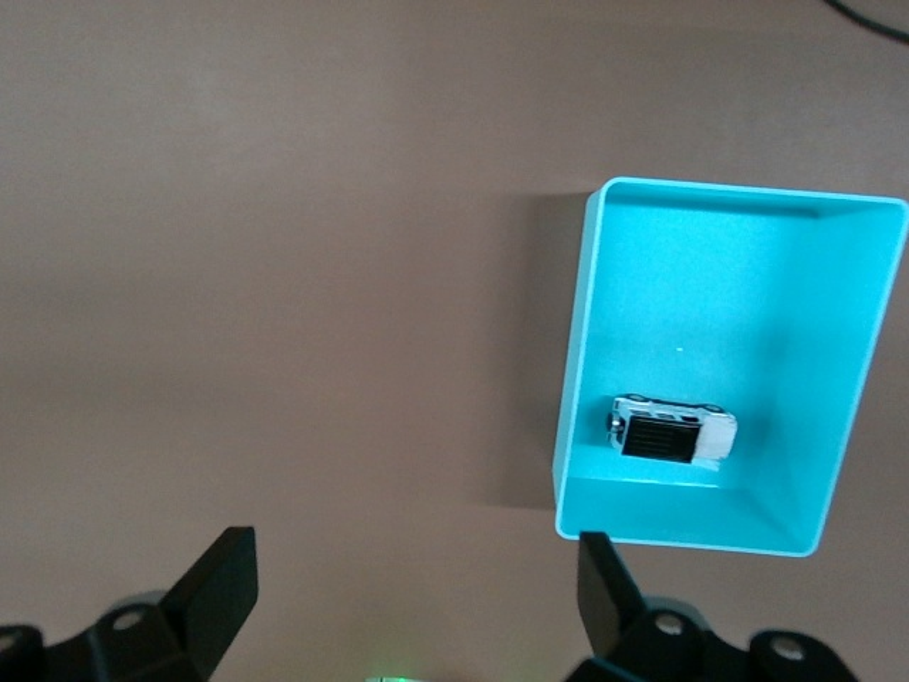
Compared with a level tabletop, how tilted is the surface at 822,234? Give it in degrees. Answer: approximately 90°
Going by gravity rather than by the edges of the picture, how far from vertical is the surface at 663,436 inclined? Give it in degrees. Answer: approximately 87°
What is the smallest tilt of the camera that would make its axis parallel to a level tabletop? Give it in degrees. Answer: approximately 76°
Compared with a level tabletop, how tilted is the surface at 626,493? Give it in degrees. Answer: approximately 86°
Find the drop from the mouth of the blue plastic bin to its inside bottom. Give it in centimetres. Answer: approximately 10.8 cm
